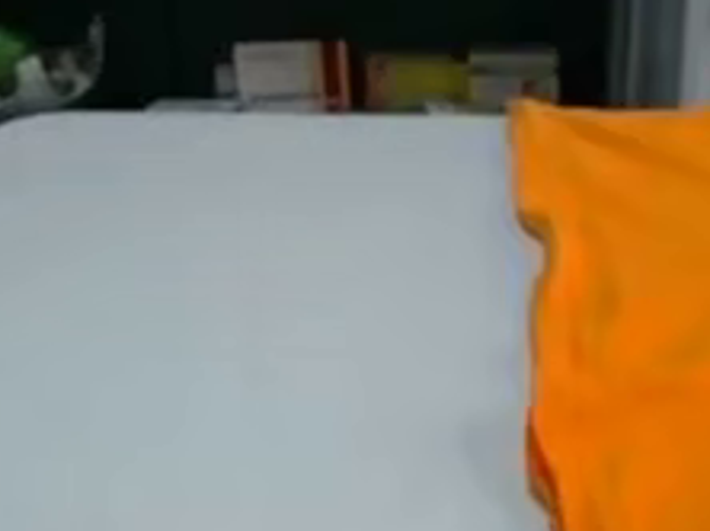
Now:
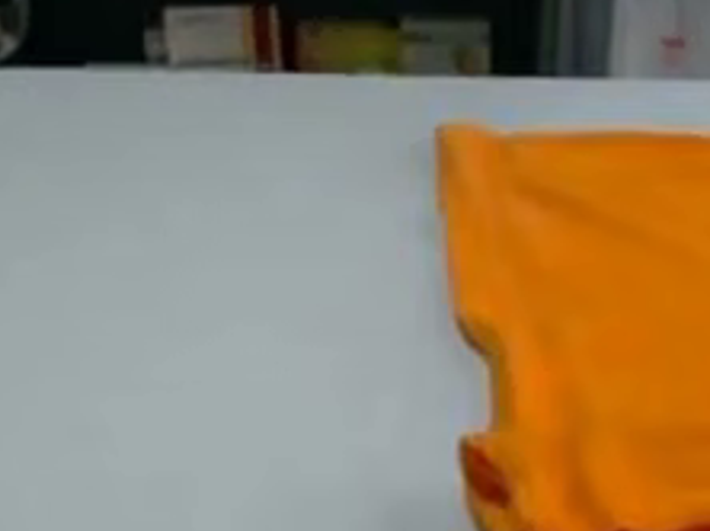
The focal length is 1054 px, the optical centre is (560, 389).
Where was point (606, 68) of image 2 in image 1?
[676, 99]
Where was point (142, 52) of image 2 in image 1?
[212, 89]
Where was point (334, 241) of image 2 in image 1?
[394, 294]
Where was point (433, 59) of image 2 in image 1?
[501, 92]
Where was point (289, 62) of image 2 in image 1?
[357, 96]
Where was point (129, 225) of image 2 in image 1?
[177, 276]
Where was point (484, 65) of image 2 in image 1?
[552, 97]
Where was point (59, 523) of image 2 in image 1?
out of view
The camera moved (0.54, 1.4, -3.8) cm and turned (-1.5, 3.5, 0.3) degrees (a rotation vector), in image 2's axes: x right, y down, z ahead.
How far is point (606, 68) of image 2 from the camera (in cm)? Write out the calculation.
Same point in image 1: (676, 99)
Lens distortion: small
Corrected for the turn = (676, 99) rotated by (1.5, -3.5, -0.3) degrees = (610, 70)
Disparity in x = 610 - 606 = 4 px, too small to triangulate
Depth by eye ~ 156.7 cm
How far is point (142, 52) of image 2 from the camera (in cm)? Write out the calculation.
Same point in image 1: (212, 89)
Lens distortion: small
Corrected for the turn = (212, 89) rotated by (1.5, -3.5, -0.3) degrees = (134, 54)
Disparity in x = 134 - 142 = -8 px, too small to triangulate
Depth by eye ~ 177.9 cm
